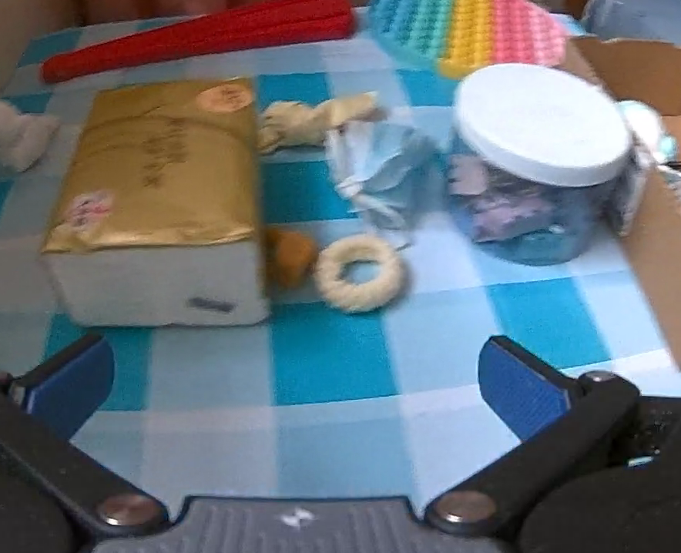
Input: Pick the nearer of pixel [679, 356] and pixel [363, 220].
Output: Pixel [679, 356]
Input: Could you work out the distance between pixel [164, 248] and pixel [337, 310]? No need to be exact.
Output: 4 inches
Input: In this picture, how far from the camera is pixel [337, 310]? No need to be exact.
Output: 11 inches
Input: Which is the far one, pixel [164, 248] or pixel [669, 278]?
Output: Pixel [669, 278]
Input: Going by depth from the camera, is pixel [439, 53] the nearer one relative to pixel [403, 511]?
Output: No
Input: Not the pixel distance, the real one: how far is pixel [363, 220] from pixel [403, 511]? No need to be exact.
Output: 11 inches
Input: If I drew a straight line from pixel [439, 53] to pixel [669, 278], how long would it be? No need to be exact.
Output: 11 inches
